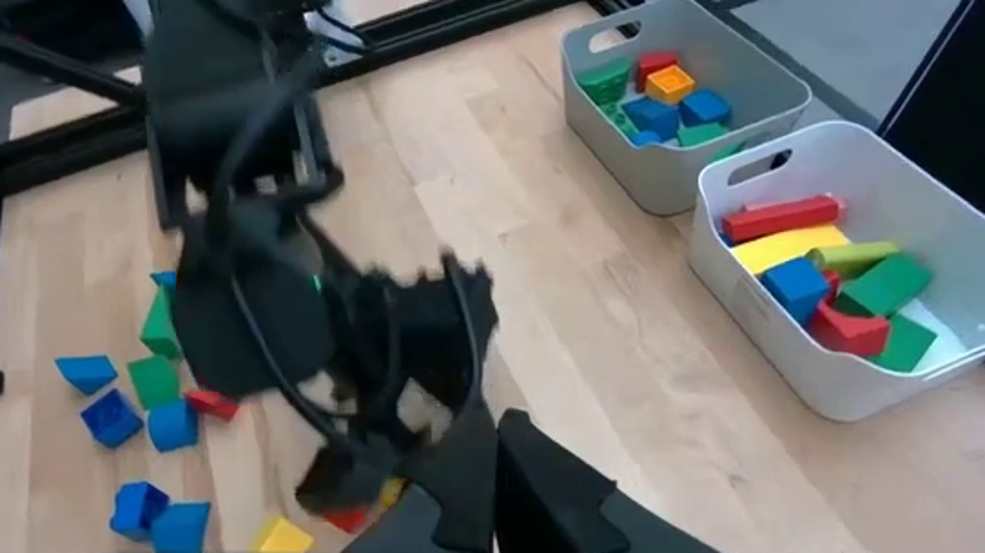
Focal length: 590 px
spatial distance the green block located at (153,370) to the small blue block located at (113,419)	4.6 cm
the small blue block located at (113,419) width estimate	3.6 cm
